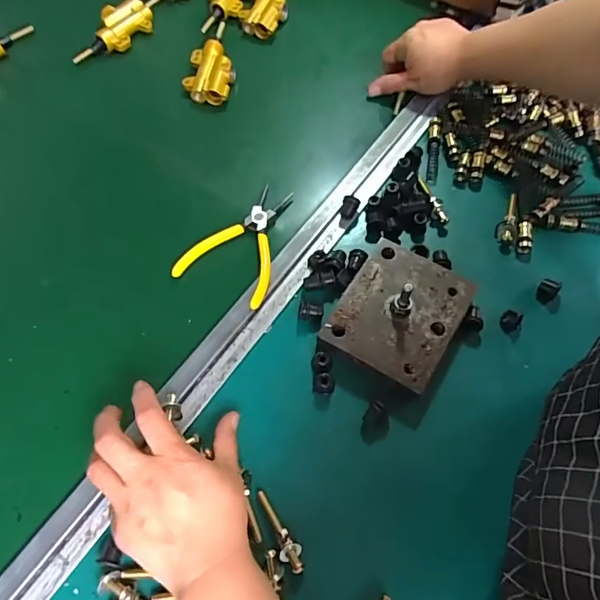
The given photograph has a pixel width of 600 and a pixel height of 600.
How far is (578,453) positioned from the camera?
20.3cm

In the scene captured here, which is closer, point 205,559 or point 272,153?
point 205,559

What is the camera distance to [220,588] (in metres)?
0.241

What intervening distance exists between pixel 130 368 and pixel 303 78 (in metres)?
0.416

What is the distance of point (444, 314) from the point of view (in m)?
0.385

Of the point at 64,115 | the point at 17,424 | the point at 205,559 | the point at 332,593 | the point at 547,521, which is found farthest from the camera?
the point at 64,115

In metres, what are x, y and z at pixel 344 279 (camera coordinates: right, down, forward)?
(0.042, -0.018, 0.414)

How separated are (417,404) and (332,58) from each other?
45.5 cm

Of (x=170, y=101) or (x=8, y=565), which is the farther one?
(x=170, y=101)

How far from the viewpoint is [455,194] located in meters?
0.478

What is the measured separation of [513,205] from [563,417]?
0.945 feet

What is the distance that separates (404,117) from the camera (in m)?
0.518

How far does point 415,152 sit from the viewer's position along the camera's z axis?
0.487 m

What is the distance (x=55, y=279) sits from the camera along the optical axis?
43.7 centimetres

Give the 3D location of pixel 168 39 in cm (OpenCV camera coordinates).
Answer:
(-17.8, -34.9, 61.3)

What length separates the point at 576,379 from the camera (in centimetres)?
23.5

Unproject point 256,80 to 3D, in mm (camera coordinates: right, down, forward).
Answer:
(-54, -273, 567)

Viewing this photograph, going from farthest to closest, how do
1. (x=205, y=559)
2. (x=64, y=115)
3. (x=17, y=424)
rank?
(x=64, y=115)
(x=17, y=424)
(x=205, y=559)

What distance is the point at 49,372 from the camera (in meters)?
0.395

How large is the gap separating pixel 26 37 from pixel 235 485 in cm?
63.6

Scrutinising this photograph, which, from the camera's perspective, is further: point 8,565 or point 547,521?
point 8,565

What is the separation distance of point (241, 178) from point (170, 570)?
39.6 cm

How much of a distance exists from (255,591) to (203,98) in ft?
1.684
